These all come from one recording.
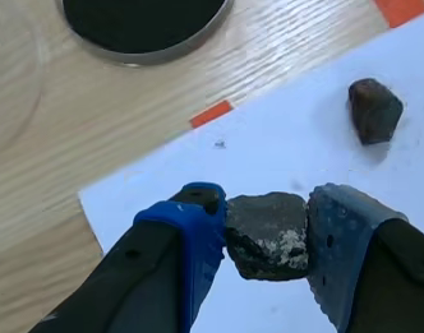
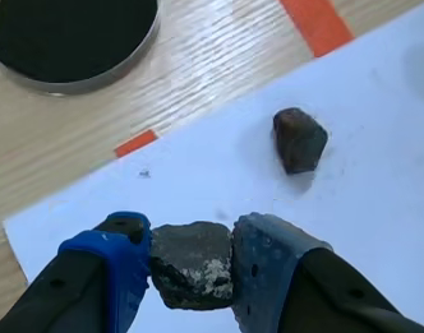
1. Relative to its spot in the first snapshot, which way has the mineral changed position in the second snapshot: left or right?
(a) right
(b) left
b
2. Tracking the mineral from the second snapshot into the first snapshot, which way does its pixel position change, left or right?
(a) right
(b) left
a
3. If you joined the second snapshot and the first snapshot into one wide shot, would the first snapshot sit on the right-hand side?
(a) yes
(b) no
b
